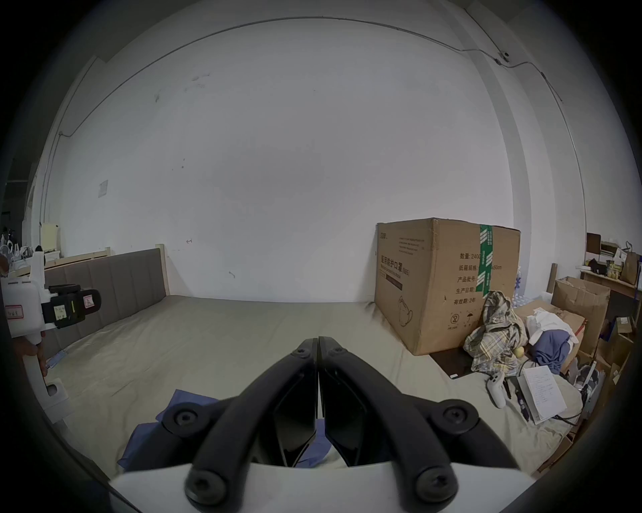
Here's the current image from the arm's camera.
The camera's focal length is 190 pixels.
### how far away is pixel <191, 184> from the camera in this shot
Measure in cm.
105.7 cm

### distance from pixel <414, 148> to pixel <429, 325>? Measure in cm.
111.6 cm

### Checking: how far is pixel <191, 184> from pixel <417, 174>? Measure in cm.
154.1 cm

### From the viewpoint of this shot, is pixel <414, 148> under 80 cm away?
no

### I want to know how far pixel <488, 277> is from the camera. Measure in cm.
54.5 cm

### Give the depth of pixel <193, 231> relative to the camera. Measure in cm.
110.3 cm

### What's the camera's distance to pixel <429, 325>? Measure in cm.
57.2 cm

